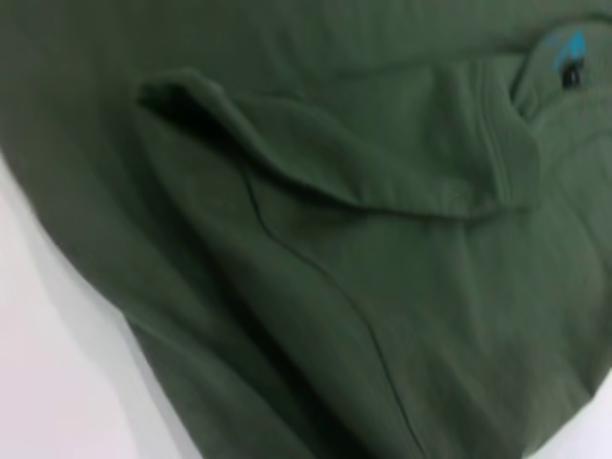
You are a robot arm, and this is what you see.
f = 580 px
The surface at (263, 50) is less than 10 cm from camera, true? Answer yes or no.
No.
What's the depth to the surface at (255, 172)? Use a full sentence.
Relative to the camera, the surface at (255, 172) sits at a depth of 24.4 cm.
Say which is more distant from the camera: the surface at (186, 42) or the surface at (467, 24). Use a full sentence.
Measured from the camera, the farther of the surface at (186, 42) and the surface at (467, 24) is the surface at (467, 24).
